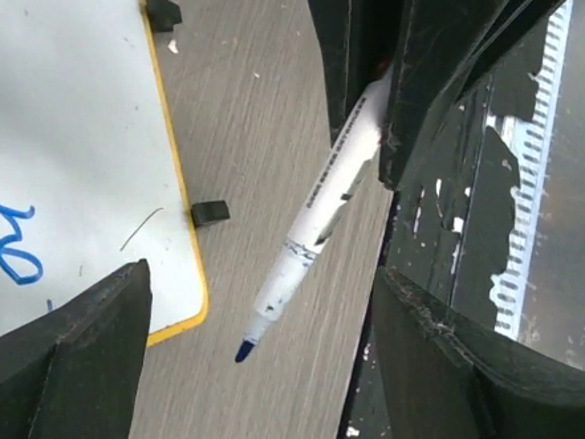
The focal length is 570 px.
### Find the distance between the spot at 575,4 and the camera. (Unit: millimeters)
534mm.

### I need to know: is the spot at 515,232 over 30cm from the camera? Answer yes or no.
Yes.

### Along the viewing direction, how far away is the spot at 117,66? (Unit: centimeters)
32.9cm.

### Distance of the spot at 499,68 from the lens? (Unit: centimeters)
49.3cm.

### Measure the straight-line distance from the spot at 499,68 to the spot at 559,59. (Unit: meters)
0.069m.

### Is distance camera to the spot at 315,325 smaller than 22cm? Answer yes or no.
No.

